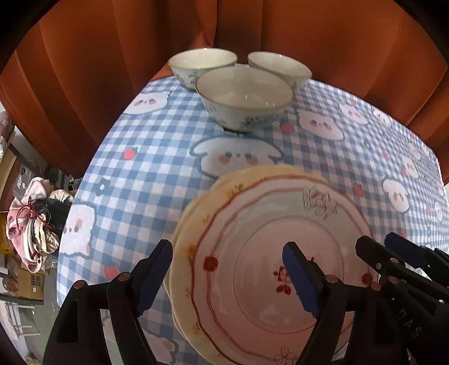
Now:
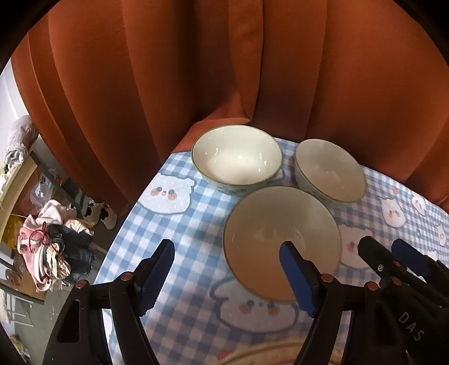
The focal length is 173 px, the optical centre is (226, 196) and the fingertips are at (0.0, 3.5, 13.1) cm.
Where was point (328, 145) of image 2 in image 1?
[276, 55]
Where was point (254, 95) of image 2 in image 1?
[213, 25]
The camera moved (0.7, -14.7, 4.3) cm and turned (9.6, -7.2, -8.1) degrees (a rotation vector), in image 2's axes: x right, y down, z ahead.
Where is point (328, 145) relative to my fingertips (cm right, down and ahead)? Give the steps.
In image 1: (276, 55)
Lens distortion: too large to triangulate
Depth by eye ≈ 25.0 cm
Right of the camera ≈ 17.5 cm
Down from the camera ≈ -8.7 cm
Offset = (right, down, depth) − fingertips = (17.5, -8.7, 25.0) − (0.0, 3.5, 13.1) = (17.5, -12.2, 11.9) cm
Is that point where the fingertips would close? no
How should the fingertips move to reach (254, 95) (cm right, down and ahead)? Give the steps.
In image 1: (213, 25)
Lens distortion: too large to triangulate
Depth by eye ≈ 25.1 cm
Right of the camera ≈ 4.6 cm
Down from the camera ≈ -16.9 cm
Offset = (right, down, depth) − fingertips = (4.6, -16.9, 25.1) − (0.0, 3.5, 13.1) = (4.6, -20.4, 12.0) cm
Is that point where the fingertips would close? no
